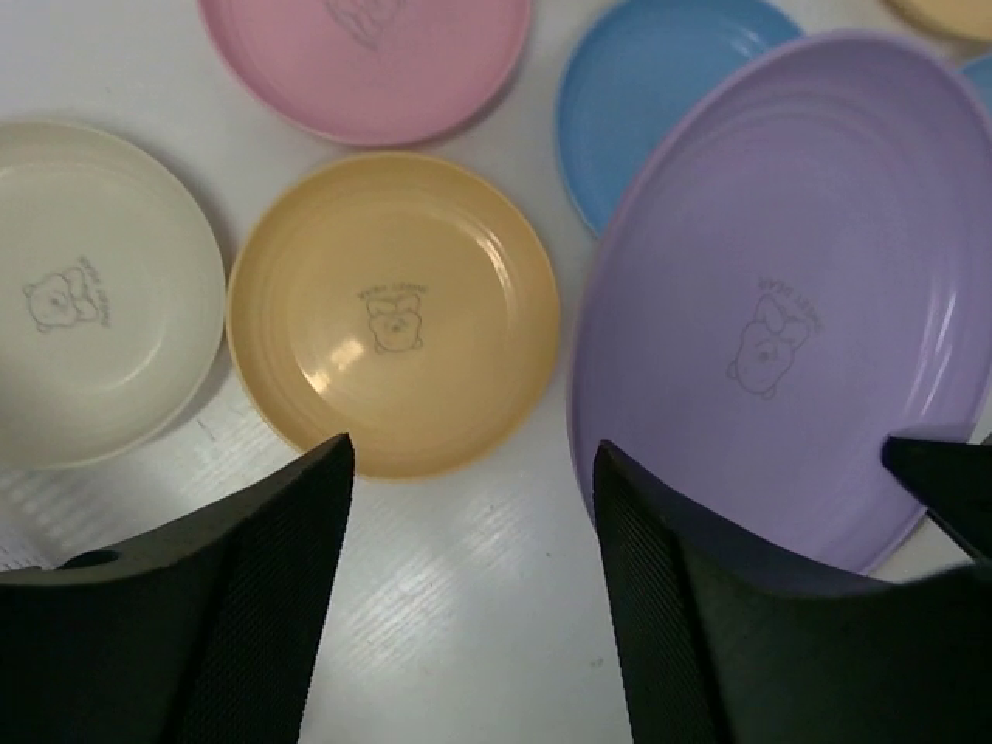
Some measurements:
With respect to the gripper tips, the lateral displacement of the purple plate at (x=786, y=306) is 0.107 metres right.
The distance from the camera to the purple plate at (x=786, y=306) is 0.210 metres.
